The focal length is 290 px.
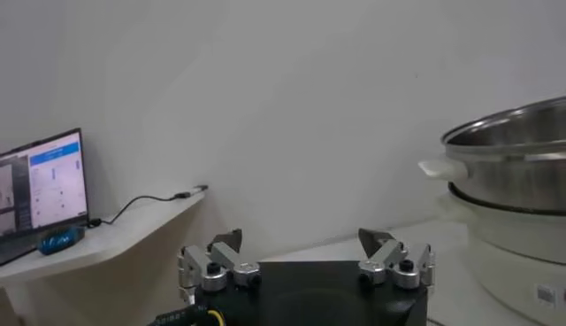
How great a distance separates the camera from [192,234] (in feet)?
2.60

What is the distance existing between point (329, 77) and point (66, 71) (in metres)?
0.69

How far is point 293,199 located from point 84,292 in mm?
698

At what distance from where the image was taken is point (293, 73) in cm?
68.3

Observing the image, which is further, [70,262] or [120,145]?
[120,145]

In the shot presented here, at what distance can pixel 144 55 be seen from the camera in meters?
0.73

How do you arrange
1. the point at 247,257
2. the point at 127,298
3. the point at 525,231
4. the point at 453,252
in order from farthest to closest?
1. the point at 127,298
2. the point at 247,257
3. the point at 453,252
4. the point at 525,231

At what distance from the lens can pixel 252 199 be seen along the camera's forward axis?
0.75 meters

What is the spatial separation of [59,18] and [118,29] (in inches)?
6.53

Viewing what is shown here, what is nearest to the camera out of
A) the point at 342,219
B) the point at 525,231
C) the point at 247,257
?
the point at 525,231

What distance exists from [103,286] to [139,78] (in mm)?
610

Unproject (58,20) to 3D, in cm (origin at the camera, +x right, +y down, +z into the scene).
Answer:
(-57.7, -37.7, 74.3)

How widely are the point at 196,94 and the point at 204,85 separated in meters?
0.03

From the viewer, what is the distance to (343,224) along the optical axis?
0.73 meters

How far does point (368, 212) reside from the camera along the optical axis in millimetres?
716

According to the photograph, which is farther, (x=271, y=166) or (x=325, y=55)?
(x=271, y=166)

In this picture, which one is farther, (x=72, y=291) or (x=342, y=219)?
(x=72, y=291)

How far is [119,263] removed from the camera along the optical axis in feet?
2.73

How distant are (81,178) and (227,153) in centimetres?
38.9

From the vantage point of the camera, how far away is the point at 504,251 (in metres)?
0.34

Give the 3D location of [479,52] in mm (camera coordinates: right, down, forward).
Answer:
(417, -243, 613)

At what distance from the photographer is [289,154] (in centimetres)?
71.9

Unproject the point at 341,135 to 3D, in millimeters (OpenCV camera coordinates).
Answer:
(139, -75, 692)
